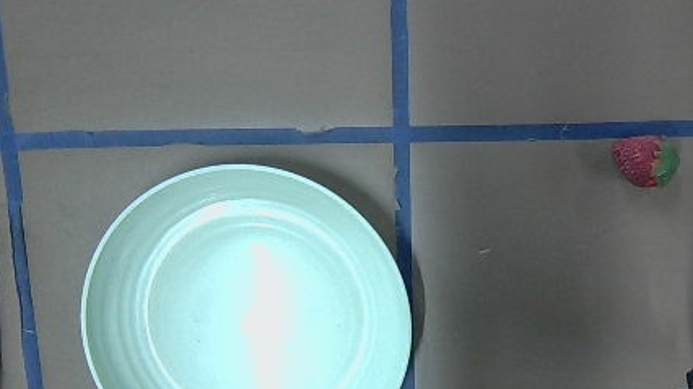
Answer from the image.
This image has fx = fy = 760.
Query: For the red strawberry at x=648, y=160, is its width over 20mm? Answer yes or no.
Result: Yes
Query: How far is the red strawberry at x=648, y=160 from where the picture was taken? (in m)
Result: 0.436
